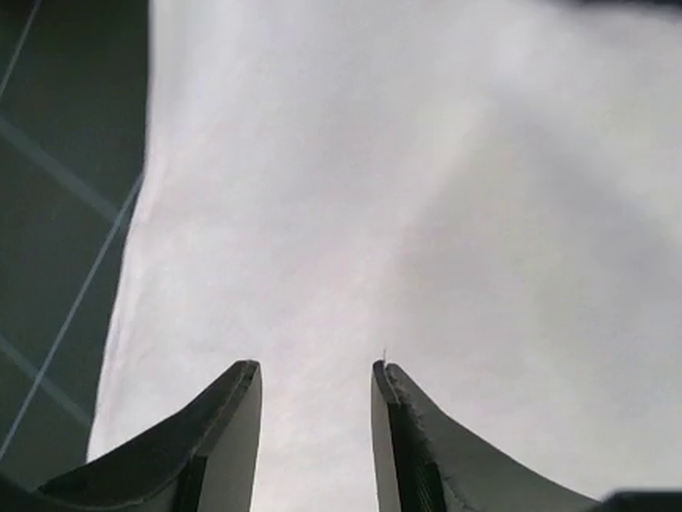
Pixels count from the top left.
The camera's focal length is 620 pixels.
In this image, the depth of the point at column 281, row 261 is roughly 282 mm.
The distance separating the point at column 679, row 288 and the point at column 281, row 261 is roughly 161 mm.
The photo places the point at column 231, row 87 at a depth of 286 mm.
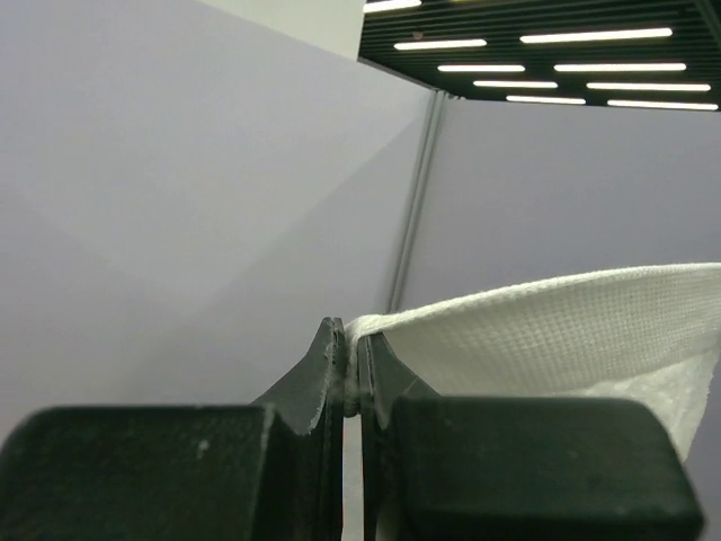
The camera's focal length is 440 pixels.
In this image, the depth of the point at column 682, row 36 is roughly 2630 mm.
The distance separating the point at column 542, row 105 and the point at column 682, row 36 is roughly 2544 mm.
The photo places the point at column 211, row 33 at a depth of 713 mm.
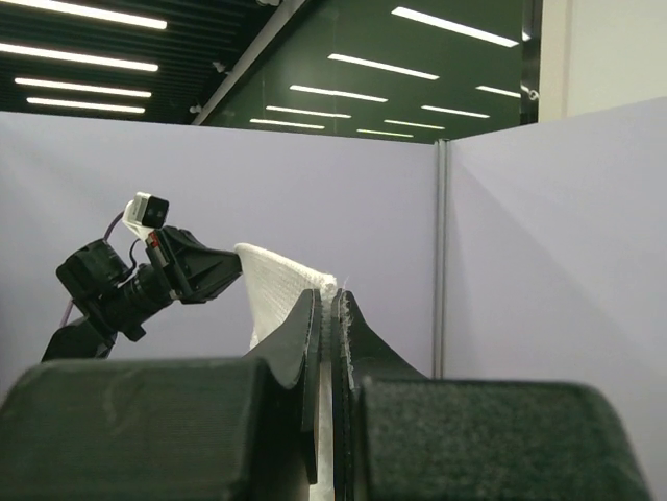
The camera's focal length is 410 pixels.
In this image, the depth of the point at column 423, row 233 is roughly 1115 mm.
The distance separating the point at column 359, row 123 and the point at column 320, row 138 is roughly 1926 mm.
The photo places the point at column 372, row 161 at a depth of 1031 mm.
